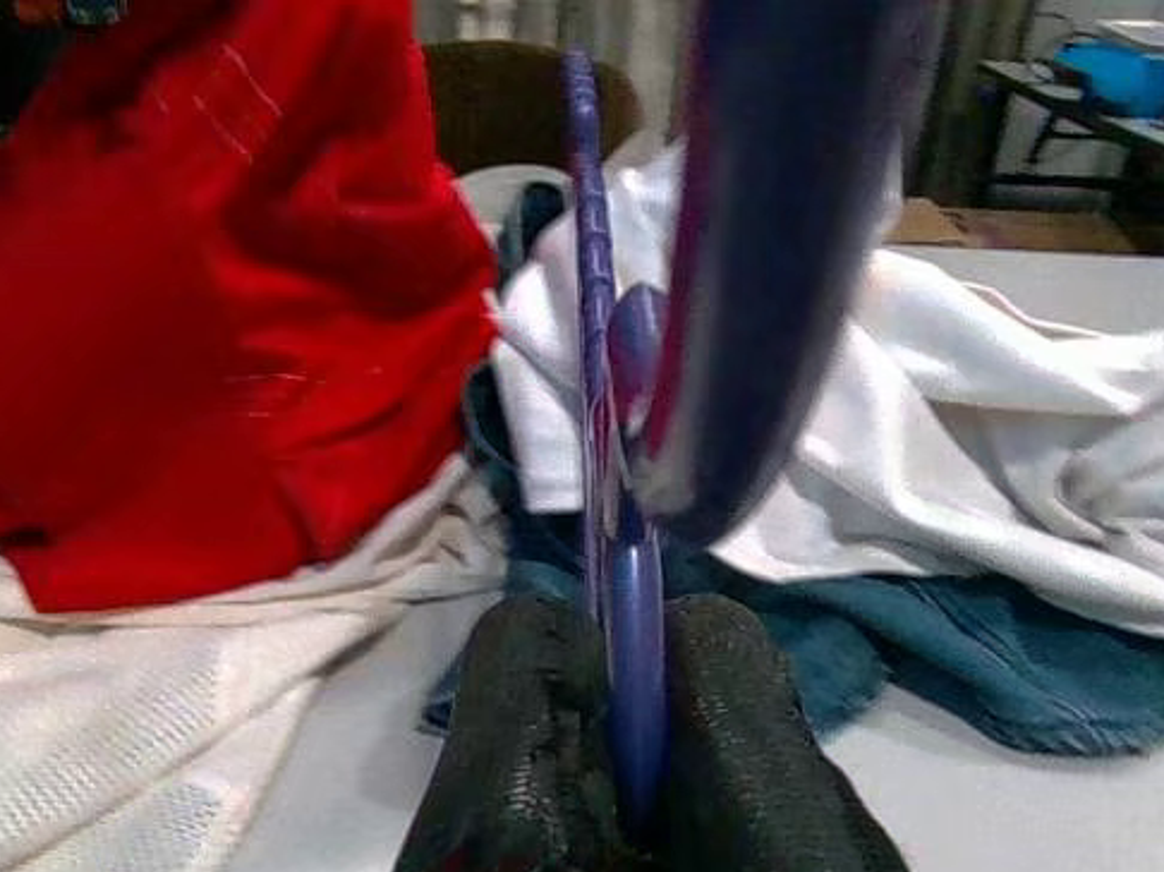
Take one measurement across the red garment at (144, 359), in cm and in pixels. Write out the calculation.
Physical span ≈ 16.5 cm
Edge pixels: (53, 79), (219, 590)
Apparent span = √((219 - 53)² + (590 - 79)²) = 537 px
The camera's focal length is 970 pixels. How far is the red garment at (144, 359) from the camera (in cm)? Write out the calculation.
Depth = focal length × physical span / apparent span = 970 × 16.5 / 537 = 29.8 cm
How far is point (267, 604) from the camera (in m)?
0.31
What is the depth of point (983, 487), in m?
0.34
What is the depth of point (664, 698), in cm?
7.7
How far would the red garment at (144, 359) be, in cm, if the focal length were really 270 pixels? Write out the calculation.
Depth = focal length × physical span / apparent span = 270 × 16.5 / 537 = 8.3 cm
